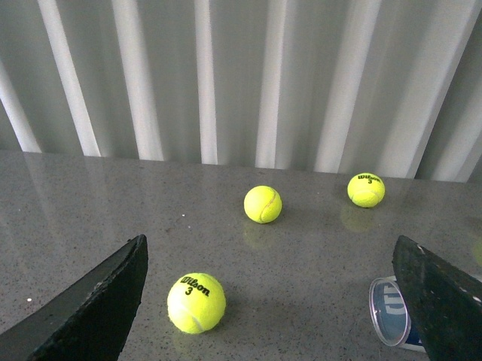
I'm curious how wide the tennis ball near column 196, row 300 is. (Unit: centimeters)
It's about 6.6cm across.
